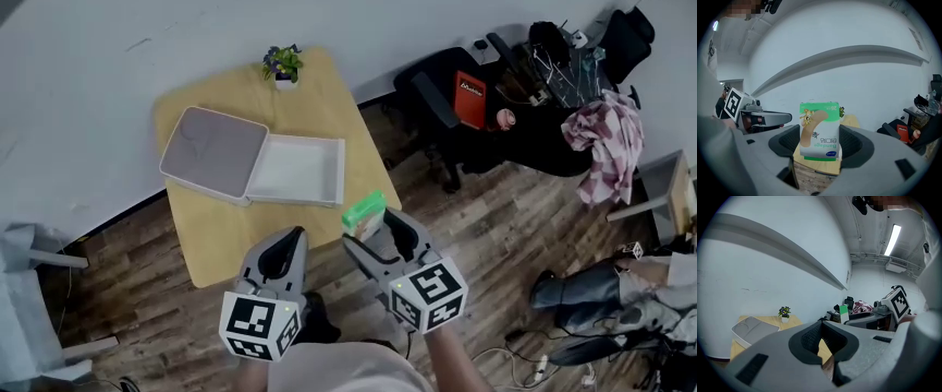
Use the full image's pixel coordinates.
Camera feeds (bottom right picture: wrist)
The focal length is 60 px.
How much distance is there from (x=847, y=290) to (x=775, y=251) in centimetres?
309.2

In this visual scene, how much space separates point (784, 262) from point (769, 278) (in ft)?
0.75

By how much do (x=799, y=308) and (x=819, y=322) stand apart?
78.7 cm

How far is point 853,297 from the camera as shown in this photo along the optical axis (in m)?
2.75

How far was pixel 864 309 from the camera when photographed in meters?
0.66

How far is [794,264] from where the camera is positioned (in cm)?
60.0

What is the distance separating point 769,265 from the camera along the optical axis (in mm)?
400

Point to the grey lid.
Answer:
(750, 328)

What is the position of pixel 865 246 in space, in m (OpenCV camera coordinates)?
(1.792, -1.866, 1.566)

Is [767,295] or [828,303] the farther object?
[828,303]

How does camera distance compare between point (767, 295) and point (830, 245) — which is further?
point (830, 245)

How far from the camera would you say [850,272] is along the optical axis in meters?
2.70

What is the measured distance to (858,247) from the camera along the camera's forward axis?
5.649ft

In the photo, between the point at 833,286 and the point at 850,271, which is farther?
the point at 850,271

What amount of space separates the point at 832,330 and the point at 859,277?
11.246ft

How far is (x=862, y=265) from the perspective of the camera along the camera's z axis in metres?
2.58

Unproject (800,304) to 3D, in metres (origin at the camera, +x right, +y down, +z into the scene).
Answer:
(-0.289, 0.161, 0.797)

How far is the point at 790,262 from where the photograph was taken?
21.77 inches
